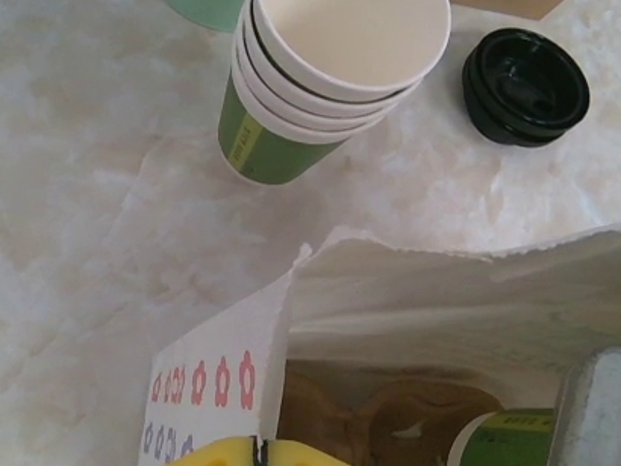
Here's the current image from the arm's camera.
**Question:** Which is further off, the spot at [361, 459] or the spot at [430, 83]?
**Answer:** spot at [430, 83]

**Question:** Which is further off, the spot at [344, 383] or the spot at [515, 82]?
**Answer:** spot at [515, 82]

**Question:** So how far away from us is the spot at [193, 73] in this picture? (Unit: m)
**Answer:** 0.397

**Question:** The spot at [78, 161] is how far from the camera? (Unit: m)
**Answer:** 0.356

